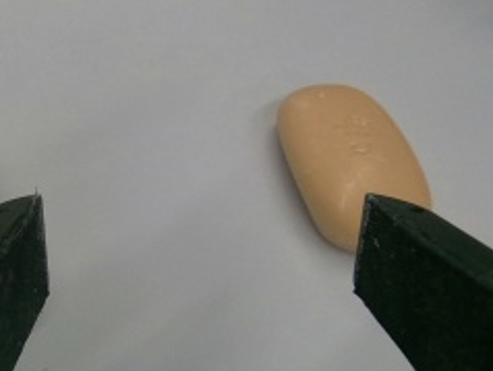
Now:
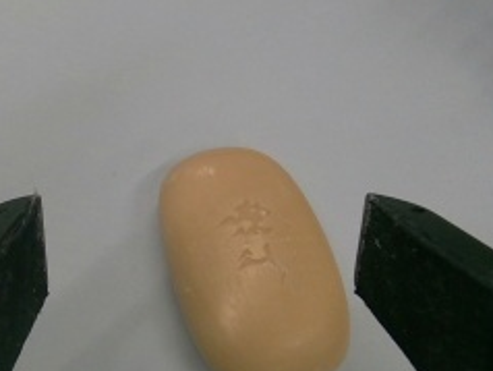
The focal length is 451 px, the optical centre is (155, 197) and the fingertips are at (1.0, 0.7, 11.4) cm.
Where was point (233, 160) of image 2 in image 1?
[336, 89]
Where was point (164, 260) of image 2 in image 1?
[279, 165]
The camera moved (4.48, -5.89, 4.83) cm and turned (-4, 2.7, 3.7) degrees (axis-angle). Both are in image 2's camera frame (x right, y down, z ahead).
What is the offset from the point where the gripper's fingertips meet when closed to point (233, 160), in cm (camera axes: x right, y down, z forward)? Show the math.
In image 1: (336, 89)
Lens distortion: small
Corrected for the turn = (336, 89) rotated by (4, -2.7, -3.7) degrees = (307, 46)
Parallax in y = 46 - 160 = -114 px
Pixels from centre = 46 - 197 = -151 px
Depth = (focal length * move down - pixels from centre * move ahead) / parallax = (451 * (-5.89) - (-151) * 4.83) / (-114) = (-2656.39 - (-729.33)) / (-114) = -1927.06 / (-114) = 16.9 cm
Right of the camera = (x - centre x) * depth / focal length = (233 - 155) * 16.9 / 451 = 2.9 cm
Down from the camera = (y - centre y) * depth / focal length = (160 - 197) * 16.9 / 451 = -1.4 cm
From the fingertips = (right, down, depth) - fingertips = (2.9, -1.4, 16.9) - (1.0, 0.7, 11.4) = (1.9, -2.1, 5.5) cm
Is that point where the fingertips would close? no
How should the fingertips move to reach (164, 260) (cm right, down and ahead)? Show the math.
In image 1: (279, 165)
Lens distortion: small
Corrected for the turn = (279, 165) rotated by (4, -2.7, -3.7) degrees = (254, 126)
Parallax in y = 126 - 260 = -134 px
Pixels from centre = 126 - 197 = -71 px
Depth = (focal length * move down - pixels from centre * move ahead) / parallax = (451 * (-5.89) - (-71) * 4.83) / (-134) = (-2656.39 - (-342.93)) / (-134) = -2313.46 / (-134) = 17.3 cm
Right of the camera = (x - centre x) * depth / focal length = (164 - 155) * 17.3 / 451 = 0.3 cm
Down from the camera = (y - centre y) * depth / focal length = (260 - 197) * 17.3 / 451 = 2.4 cm
From the fingertips = (right, down, depth) - fingertips = (0.3, 2.4, 17.3) - (1.0, 0.7, 11.4) = (-0.7, 1.7, 5.9) cm
Is that point where the fingertips would close? no
